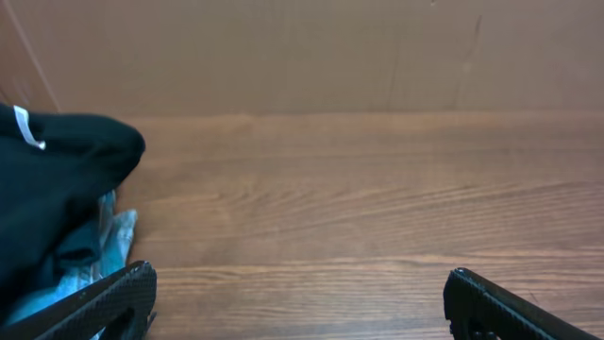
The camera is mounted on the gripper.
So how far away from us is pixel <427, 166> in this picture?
48.8 cm

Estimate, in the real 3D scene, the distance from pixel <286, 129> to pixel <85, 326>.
52.7 cm

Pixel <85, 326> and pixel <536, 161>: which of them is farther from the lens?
Pixel <536, 161>

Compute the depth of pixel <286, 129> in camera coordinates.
58.1 cm

